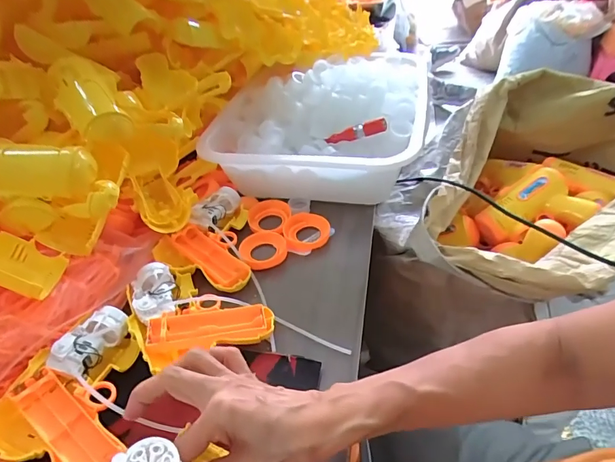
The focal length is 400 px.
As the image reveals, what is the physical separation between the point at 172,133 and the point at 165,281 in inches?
7.41

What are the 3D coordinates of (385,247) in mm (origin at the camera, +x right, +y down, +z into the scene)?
(105, 22, 549)

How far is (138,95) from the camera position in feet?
1.767

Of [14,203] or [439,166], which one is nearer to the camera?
[14,203]

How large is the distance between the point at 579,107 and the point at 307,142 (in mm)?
521

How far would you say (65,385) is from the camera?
34.6 cm

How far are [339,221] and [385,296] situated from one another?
130mm

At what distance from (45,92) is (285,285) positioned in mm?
352

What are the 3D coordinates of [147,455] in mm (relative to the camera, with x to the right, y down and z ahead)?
(-93, 131, 236)

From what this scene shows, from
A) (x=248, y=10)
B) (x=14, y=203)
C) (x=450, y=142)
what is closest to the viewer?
(x=14, y=203)

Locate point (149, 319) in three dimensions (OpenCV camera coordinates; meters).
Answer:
(-0.152, 0.084, 0.387)

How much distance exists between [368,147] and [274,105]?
0.525 ft

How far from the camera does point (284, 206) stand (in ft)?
1.792

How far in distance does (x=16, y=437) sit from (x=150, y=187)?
0.327 metres

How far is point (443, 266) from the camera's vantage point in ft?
1.525

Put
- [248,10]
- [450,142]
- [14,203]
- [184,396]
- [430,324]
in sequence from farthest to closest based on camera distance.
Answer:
[450,142] > [248,10] > [430,324] > [14,203] > [184,396]

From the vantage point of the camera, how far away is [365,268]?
1.597ft

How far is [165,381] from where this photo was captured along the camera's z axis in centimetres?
28.5

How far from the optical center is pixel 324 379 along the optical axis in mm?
371

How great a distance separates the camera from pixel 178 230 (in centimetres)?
47.9

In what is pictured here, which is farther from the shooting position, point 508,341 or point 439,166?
point 439,166

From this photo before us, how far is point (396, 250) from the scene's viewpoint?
528 mm

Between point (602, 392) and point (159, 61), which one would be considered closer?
point (602, 392)
